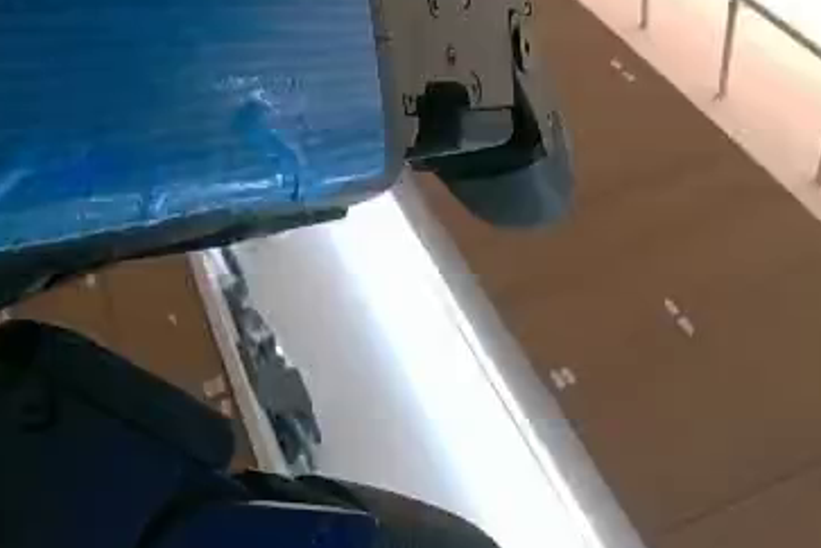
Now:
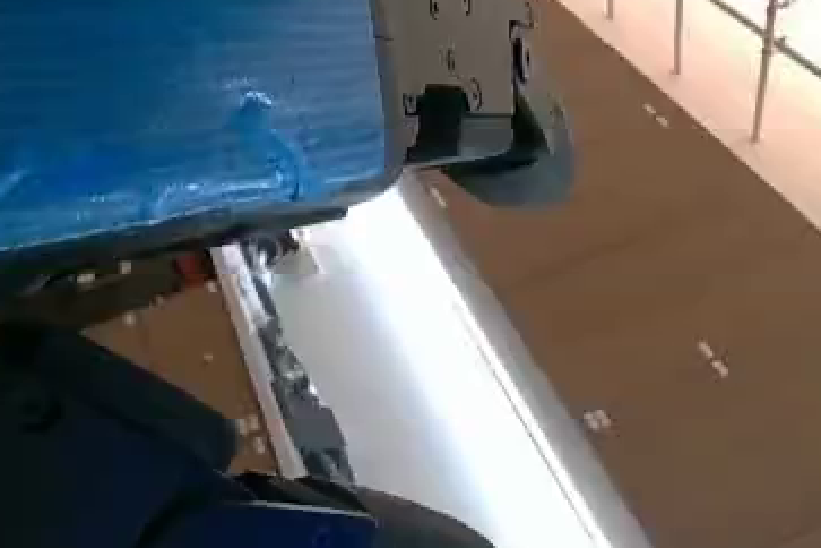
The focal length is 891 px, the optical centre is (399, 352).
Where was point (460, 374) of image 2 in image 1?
[427, 333]
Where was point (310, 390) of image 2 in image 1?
[277, 351]
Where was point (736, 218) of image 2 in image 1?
[701, 175]
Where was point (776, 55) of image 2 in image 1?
[743, 9]
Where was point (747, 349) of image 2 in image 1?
[712, 306]
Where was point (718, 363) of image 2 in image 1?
[683, 320]
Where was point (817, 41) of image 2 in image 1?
out of view
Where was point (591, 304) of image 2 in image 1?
[557, 262]
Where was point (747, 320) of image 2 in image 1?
[712, 277]
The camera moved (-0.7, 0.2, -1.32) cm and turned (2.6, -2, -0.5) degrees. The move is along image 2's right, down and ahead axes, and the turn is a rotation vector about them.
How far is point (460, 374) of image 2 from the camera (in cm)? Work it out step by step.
In image 1: (427, 333)
Lens distortion: small
Corrected for the turn = (427, 333) rotated by (-2.6, 2, 0.5) degrees = (458, 374)
Disparity in x = 458 - 460 = -2 px, too small to triangulate
Estimated depth ≈ 274.0 cm
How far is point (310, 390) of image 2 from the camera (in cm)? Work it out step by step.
In image 1: (277, 351)
Lens distortion: small
Corrected for the turn = (277, 351) rotated by (-2.6, 2, 0.5) degrees = (308, 390)
Disparity in x = 308 - 310 = -2 px, too small to triangulate
Estimated depth ≈ 276.7 cm
